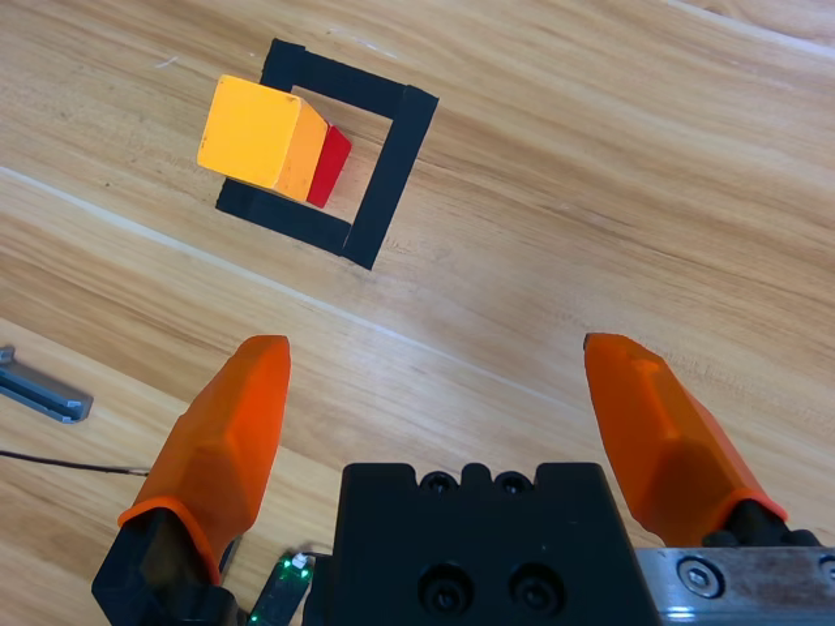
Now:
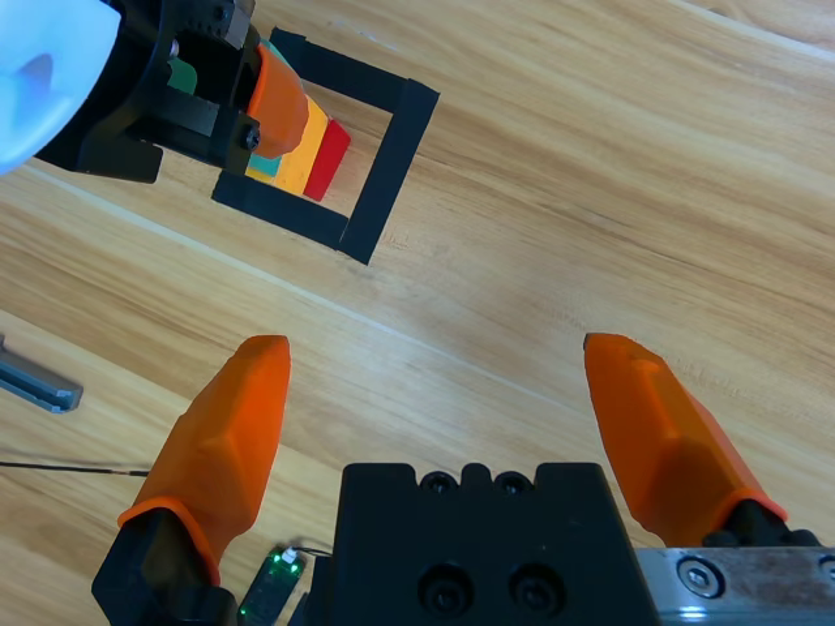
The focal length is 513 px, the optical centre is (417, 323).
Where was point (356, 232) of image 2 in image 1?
[359, 238]
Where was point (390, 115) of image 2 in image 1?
[390, 121]
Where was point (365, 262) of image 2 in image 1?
[369, 267]
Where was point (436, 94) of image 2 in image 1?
[435, 99]
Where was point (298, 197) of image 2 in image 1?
[301, 205]
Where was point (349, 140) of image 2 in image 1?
[349, 146]
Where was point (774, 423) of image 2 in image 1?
[781, 419]
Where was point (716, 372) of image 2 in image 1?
[722, 369]
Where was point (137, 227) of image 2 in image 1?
[143, 238]
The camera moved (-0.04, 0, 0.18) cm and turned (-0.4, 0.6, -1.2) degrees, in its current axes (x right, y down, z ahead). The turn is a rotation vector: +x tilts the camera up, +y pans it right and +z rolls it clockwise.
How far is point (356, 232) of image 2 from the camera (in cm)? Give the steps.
Match in image 1: (359, 238)
Lens distortion: small
Corrected for the turn = (359, 238) rotated by (0.4, -0.6, 1.2) degrees = (355, 233)
Shift in x = 355 - 356 = -1 px, too small to triangulate
Depth by eye ≈ 29.2 cm
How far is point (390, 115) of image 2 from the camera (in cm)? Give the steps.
Match in image 1: (390, 121)
Lens distortion: small
Corrected for the turn = (390, 121) rotated by (0.4, -0.6, 1.2) degrees = (389, 116)
Shift in x = 389 - 390 = -1 px, too small to triangulate
Depth by eye ≈ 28.4 cm
